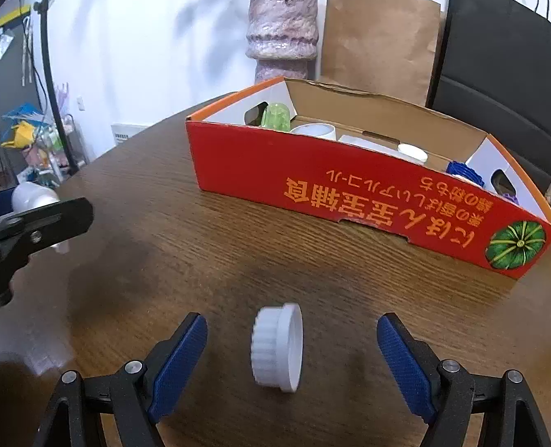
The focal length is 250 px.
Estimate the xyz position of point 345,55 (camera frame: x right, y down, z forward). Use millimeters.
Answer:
(114, -296, 357)

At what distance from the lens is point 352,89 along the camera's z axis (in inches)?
12.16

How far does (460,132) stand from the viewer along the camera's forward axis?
0.271m

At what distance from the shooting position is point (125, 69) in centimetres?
68.1

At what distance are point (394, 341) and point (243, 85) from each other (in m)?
0.616

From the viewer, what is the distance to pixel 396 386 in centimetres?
10.1

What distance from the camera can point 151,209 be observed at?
208mm

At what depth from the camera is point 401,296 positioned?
0.473 feet

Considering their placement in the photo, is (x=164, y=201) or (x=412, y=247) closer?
(x=412, y=247)

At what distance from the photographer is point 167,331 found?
12.6 centimetres

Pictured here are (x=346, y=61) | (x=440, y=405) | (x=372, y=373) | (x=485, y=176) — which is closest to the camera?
(x=440, y=405)

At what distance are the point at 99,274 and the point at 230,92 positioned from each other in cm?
50.6

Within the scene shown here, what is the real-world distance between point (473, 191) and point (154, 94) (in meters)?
0.887

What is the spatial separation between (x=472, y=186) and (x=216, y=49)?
0.632 metres

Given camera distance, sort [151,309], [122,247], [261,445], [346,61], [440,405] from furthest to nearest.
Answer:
[346,61]
[122,247]
[151,309]
[261,445]
[440,405]

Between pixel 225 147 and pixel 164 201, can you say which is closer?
pixel 225 147

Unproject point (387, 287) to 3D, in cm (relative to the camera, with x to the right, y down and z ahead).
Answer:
(7.3, 4.1, 15.0)

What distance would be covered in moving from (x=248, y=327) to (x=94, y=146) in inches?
59.97

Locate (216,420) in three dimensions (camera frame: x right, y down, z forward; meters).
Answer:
(-0.031, 0.093, 0.091)

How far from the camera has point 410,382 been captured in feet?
0.213

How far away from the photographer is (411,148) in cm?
27.8

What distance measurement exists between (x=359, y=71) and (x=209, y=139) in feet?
1.060

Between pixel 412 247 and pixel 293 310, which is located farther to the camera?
pixel 412 247
